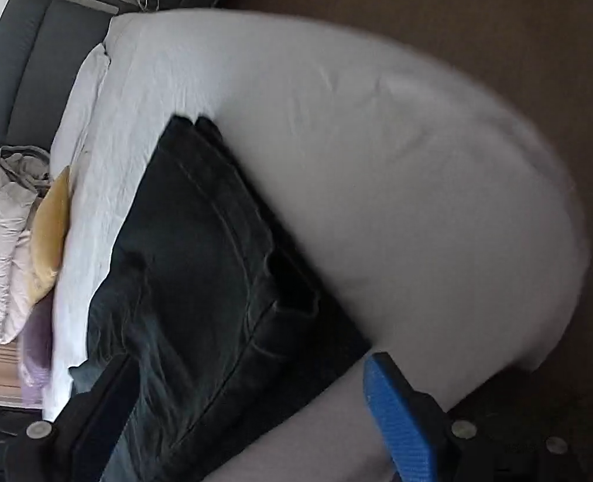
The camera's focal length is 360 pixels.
- extra camera distance the spot at (28, 297) compared to the spot at (295, 85): 93.8 cm.
- the spot at (62, 37) depth (from camera): 142.7 cm.
- the spot at (14, 281) z distance from camera: 147.1 cm.
- the spot at (338, 197) distance from viewpoint: 15.0 cm.
- depth reading for the spot at (20, 26): 127.2 cm.
- the spot at (530, 295) camera range: 9.2 cm.
- direct distance the spot at (295, 85)–the spot at (530, 295): 15.5 cm.
